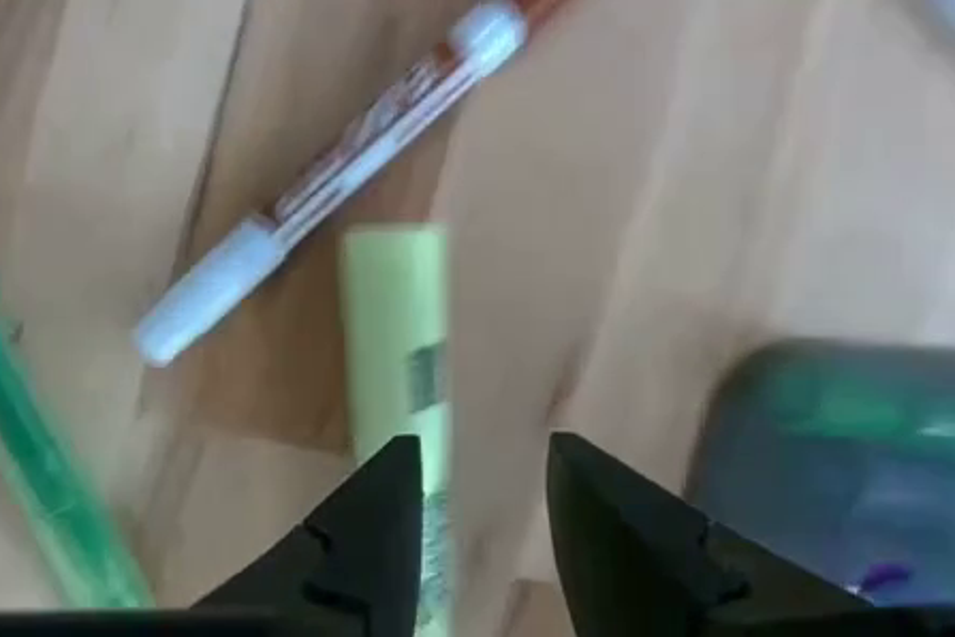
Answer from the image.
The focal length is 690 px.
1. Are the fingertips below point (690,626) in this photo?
No.
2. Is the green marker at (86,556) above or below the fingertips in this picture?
In the picture, the green marker at (86,556) is below the fingertips.
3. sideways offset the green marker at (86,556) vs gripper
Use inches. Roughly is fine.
3 in left to line up with the green marker at (86,556).
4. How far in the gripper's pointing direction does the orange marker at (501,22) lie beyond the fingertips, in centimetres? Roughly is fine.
5 cm along the approach axis.
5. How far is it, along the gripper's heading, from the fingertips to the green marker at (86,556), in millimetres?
Approx. 10 mm.
